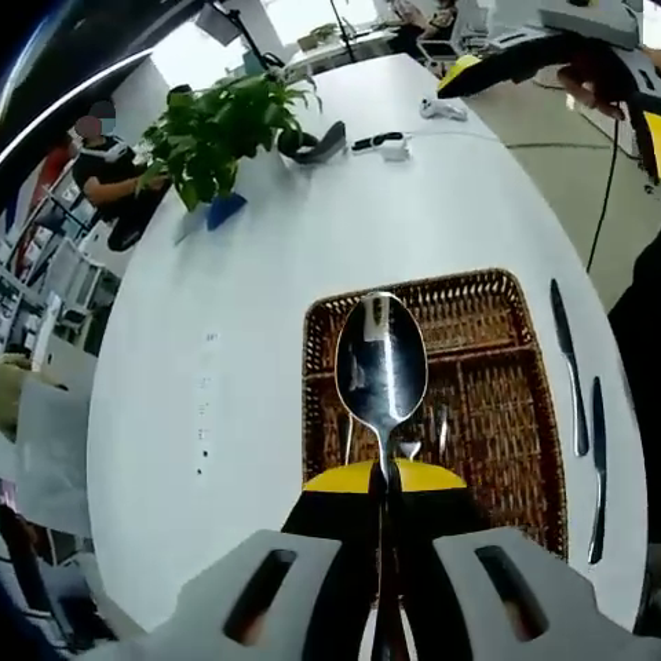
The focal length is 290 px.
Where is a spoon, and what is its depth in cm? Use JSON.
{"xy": [380, 368], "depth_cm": 12.6}
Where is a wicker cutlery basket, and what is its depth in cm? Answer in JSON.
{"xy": [488, 379], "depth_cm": 30.4}
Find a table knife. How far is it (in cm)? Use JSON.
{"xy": [563, 333], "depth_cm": 30.1}
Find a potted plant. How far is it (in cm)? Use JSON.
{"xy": [215, 127], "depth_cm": 36.3}
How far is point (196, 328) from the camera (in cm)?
47.3
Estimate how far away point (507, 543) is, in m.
0.054
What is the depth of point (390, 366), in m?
0.125
